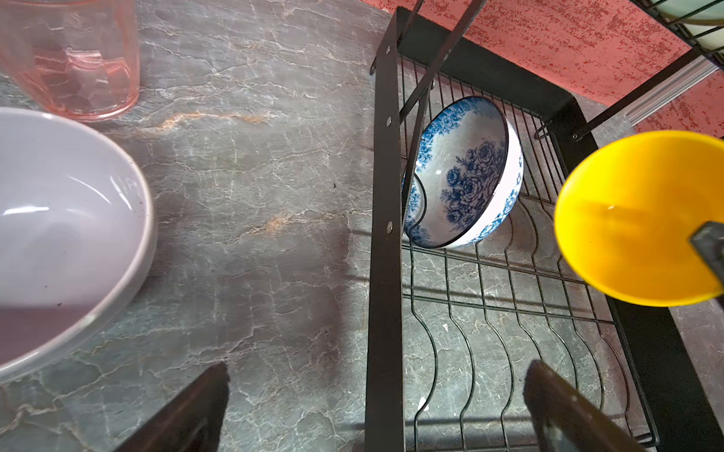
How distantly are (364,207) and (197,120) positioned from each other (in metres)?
0.16

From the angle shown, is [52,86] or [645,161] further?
[645,161]

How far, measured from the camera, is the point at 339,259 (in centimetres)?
24.8

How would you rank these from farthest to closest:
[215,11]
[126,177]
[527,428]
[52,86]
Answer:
[215,11]
[527,428]
[52,86]
[126,177]

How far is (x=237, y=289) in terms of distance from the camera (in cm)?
21.3

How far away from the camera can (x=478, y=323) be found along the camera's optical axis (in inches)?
10.72

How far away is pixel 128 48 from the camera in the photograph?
0.20m

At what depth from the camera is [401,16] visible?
30.1 centimetres

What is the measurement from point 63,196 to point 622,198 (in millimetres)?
385

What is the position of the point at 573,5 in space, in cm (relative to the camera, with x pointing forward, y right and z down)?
(45.5, 34.5, -33.7)

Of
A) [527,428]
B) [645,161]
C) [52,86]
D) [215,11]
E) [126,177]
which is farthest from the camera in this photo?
[215,11]

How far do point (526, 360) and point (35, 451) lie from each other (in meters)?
0.33

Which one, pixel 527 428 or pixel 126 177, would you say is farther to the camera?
pixel 527 428

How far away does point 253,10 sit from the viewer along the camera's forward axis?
0.33 meters

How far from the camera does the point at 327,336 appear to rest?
222mm

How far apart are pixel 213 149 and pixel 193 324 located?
12.7cm

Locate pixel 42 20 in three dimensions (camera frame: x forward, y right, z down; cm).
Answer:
(15.1, -15.7, -9.5)

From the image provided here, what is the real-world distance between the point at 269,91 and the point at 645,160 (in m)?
0.32

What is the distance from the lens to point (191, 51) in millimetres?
277

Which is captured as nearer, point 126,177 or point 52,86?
point 126,177

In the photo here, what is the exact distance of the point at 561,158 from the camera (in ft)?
1.30

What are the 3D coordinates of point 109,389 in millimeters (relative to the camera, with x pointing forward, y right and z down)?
(172, -134, 81)

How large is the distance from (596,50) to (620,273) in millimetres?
525
